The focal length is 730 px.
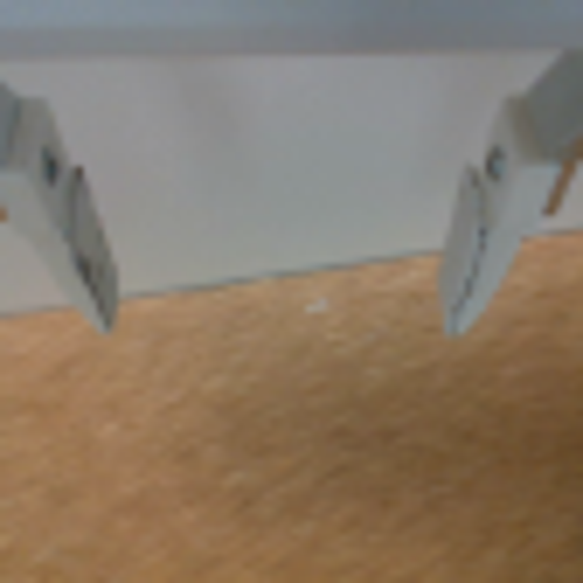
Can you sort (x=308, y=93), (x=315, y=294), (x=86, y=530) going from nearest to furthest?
1. (x=86, y=530)
2. (x=308, y=93)
3. (x=315, y=294)

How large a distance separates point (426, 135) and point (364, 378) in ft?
0.391

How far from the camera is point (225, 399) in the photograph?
0.331 meters

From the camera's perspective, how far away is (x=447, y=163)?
358 millimetres

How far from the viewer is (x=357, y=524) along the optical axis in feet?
0.954

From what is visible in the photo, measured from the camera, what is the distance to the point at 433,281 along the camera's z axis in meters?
0.353

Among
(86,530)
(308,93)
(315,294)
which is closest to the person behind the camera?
(86,530)

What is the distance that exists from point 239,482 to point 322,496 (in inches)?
1.41

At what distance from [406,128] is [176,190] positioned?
0.112 metres

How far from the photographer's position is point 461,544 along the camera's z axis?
28.1 centimetres

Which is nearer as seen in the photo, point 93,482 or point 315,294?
point 93,482

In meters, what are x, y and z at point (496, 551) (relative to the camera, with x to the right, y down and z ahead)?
(0.074, 0.098, 0.278)

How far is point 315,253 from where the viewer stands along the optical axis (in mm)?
387

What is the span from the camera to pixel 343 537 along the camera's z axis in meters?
0.289

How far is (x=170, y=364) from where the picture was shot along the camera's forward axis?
34.5cm

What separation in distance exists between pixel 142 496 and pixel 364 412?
0.100 meters

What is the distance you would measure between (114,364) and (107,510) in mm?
71

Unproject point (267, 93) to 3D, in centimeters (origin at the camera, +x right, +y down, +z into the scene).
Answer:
(-1.4, -8.7, 32.2)

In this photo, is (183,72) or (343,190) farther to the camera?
(343,190)

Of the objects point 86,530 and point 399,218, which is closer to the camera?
point 86,530

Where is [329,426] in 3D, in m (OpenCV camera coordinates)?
(0.013, 0.059, 0.316)

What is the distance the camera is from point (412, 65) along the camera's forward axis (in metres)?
0.322

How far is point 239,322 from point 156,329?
4.1cm
